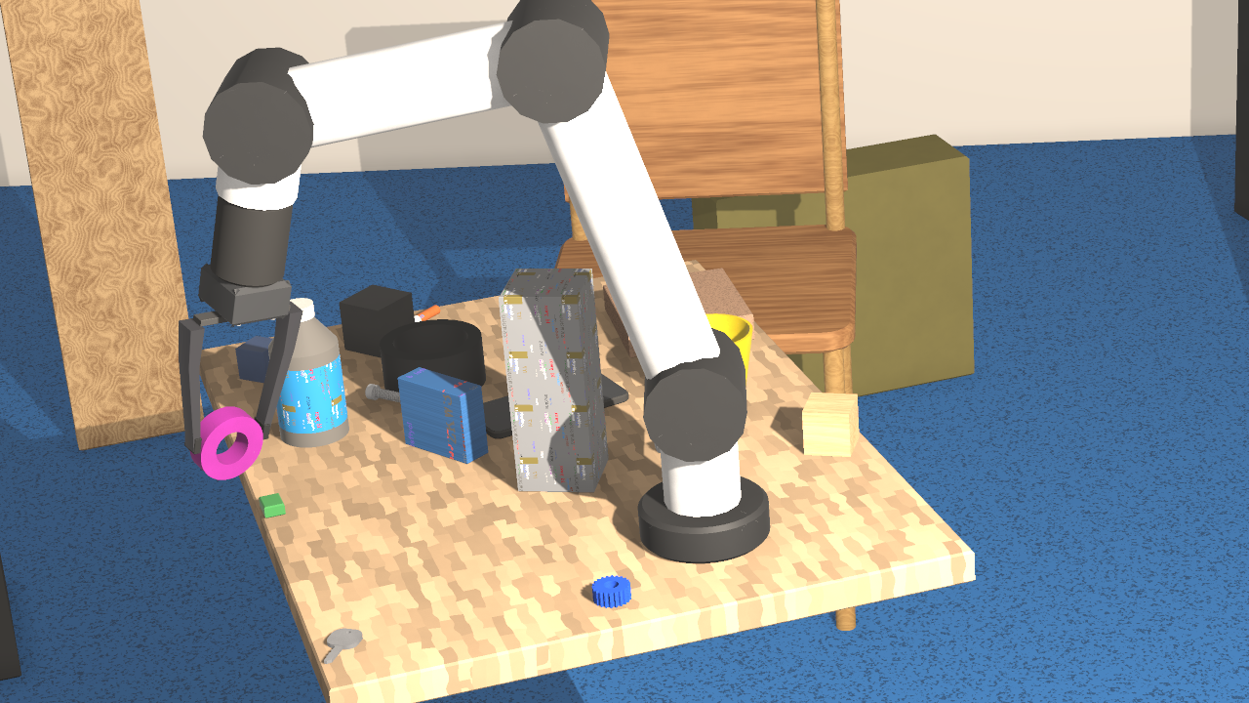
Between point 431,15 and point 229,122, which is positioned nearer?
point 229,122

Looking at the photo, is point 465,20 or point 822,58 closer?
point 822,58

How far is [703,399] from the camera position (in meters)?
2.173

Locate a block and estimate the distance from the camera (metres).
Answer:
[830,424], 2.389 metres

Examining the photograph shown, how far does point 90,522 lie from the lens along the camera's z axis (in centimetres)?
415.9

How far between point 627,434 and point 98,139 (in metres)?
1.994

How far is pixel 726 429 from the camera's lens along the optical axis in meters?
2.183

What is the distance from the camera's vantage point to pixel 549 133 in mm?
2109

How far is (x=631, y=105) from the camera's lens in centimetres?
378.7

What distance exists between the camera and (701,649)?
143.35 inches

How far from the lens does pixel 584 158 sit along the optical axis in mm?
2106

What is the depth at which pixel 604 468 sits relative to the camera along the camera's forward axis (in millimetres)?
2413

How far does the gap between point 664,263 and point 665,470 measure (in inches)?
7.70

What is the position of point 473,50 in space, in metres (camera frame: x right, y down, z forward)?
(-0.121, -0.242, 2.077)

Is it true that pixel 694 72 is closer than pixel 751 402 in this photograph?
No

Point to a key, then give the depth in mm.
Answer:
(342, 641), 2143 mm

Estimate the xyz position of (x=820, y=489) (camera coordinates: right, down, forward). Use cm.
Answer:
(17.7, 12.5, 234.1)

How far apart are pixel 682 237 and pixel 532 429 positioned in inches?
59.80

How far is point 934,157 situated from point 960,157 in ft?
0.142
